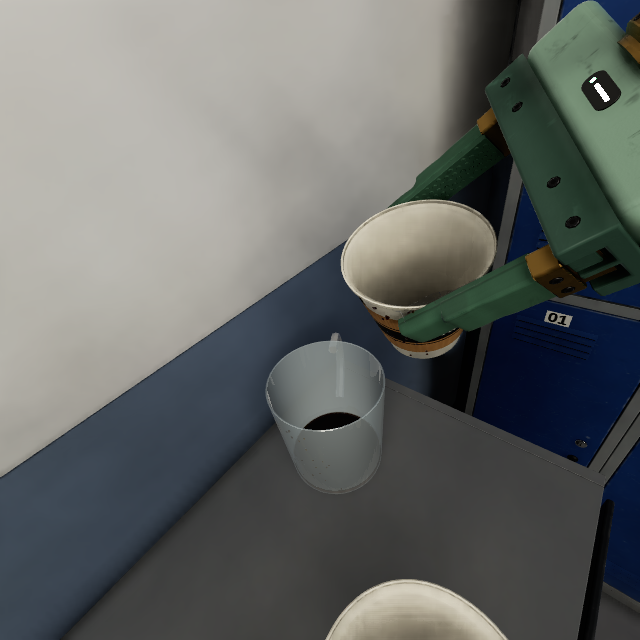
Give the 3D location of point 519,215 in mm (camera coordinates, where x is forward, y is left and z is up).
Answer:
(584, -344, 180)

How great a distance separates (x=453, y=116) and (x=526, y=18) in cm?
35.8

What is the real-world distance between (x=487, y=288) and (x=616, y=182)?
0.186ft

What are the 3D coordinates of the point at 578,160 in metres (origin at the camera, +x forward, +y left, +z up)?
(0.125, -0.095, 0.059)

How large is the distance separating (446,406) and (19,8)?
21.81 inches

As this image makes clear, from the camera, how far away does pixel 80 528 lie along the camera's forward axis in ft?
1.038

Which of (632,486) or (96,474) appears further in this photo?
(632,486)

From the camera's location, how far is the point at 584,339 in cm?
62.6

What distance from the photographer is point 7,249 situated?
0.221 meters

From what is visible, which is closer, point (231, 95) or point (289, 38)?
point (231, 95)

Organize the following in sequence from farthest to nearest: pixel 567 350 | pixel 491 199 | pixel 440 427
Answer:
pixel 491 199, pixel 567 350, pixel 440 427

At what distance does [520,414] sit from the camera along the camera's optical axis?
2.665 feet

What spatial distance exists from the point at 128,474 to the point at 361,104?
0.517m

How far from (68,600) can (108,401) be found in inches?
8.22

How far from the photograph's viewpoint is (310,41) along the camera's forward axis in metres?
0.356

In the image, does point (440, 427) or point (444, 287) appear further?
point (440, 427)

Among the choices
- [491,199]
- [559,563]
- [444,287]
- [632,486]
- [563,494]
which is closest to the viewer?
[444,287]

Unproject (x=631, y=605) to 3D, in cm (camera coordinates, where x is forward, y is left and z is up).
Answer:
(93.8, -86.3, -79.1)

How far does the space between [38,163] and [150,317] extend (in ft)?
0.450

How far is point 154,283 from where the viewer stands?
30.4 centimetres

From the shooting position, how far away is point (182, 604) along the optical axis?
0.343 m

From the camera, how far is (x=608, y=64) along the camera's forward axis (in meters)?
0.125

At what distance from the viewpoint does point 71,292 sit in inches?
10.08
